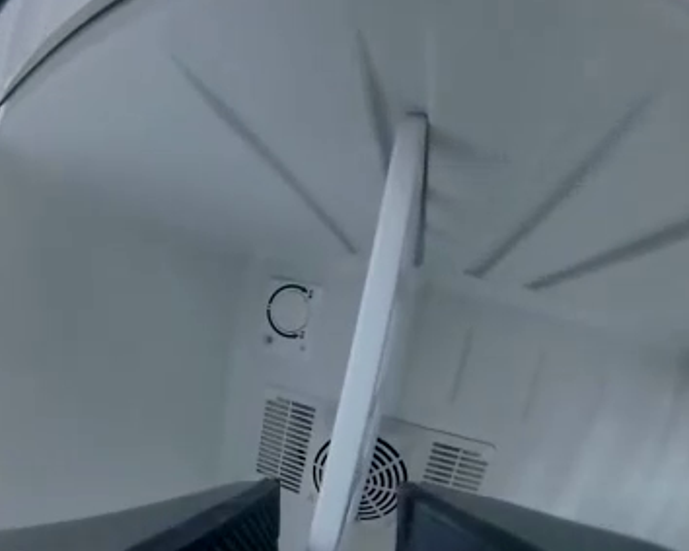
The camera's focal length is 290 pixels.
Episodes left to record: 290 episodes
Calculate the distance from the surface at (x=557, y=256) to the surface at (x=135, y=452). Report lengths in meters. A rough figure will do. Straight line: 0.27m.
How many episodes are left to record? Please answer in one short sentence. There are 290 episodes left to record.
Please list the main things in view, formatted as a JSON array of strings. ["white panel", "round fan grille", "slotted vents", "round dial", "ridged interior wall", "dark gripper fingers"]
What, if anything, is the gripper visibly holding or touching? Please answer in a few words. Nothing visibly held or touched
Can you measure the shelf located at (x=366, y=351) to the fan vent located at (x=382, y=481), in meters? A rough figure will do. Approximately 0.20m.
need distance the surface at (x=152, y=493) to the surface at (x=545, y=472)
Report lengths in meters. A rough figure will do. roughly 0.31m
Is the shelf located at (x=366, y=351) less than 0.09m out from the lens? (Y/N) Y
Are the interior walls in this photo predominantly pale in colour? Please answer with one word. Yes
